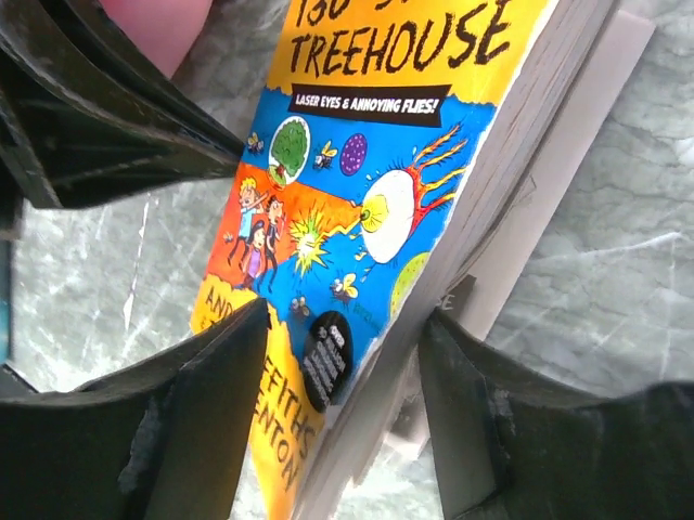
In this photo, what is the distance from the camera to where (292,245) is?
16.6cm

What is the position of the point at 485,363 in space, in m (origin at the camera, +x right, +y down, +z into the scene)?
(0.027, 0.022, 0.089)

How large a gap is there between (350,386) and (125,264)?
0.211m

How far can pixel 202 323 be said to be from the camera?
212 millimetres

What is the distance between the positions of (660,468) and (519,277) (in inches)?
5.62

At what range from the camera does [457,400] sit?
0.087m

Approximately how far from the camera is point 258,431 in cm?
16.3

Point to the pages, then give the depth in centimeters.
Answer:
(342, 314), 13.9 centimeters

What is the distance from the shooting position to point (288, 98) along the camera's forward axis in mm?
178

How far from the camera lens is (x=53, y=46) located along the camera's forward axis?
0.386ft

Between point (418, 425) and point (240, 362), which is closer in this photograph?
point (240, 362)

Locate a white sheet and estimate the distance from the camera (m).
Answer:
[564, 141], 0.158 m

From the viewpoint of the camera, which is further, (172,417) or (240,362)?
(240,362)

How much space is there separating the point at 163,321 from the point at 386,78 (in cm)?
20.7

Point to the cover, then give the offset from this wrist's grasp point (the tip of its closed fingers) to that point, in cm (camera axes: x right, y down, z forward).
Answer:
(358, 184), offset (0.6, -4.3, -0.6)

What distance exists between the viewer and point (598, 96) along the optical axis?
0.152 m

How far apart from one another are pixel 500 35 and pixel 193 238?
19.4 cm

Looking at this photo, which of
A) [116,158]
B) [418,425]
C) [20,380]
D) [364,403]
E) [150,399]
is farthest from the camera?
[20,380]

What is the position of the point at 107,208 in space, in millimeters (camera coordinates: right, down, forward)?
(-163, -32, 278)

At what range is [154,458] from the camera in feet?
0.222
